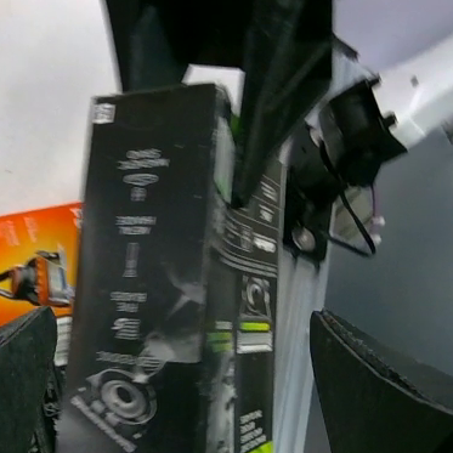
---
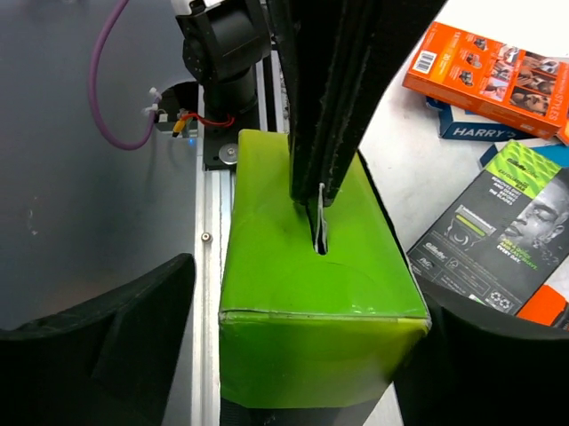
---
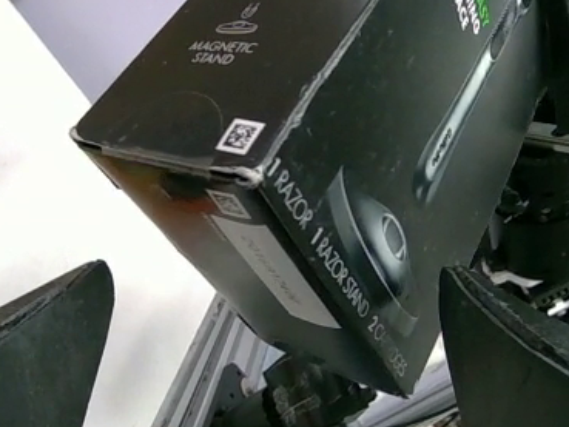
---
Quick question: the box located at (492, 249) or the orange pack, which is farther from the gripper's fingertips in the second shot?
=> the orange pack
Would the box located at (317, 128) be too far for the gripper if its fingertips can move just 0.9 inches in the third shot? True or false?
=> true
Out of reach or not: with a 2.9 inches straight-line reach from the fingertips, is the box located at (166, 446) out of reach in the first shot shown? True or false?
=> false
